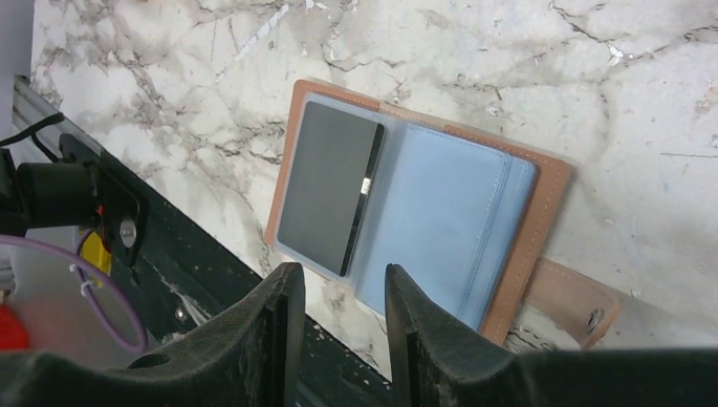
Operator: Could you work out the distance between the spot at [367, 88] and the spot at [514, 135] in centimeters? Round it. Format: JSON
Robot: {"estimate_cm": 9}
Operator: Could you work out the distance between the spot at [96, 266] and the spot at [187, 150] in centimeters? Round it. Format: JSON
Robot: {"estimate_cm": 21}
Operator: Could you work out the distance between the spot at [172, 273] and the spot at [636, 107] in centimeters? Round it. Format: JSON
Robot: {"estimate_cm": 35}
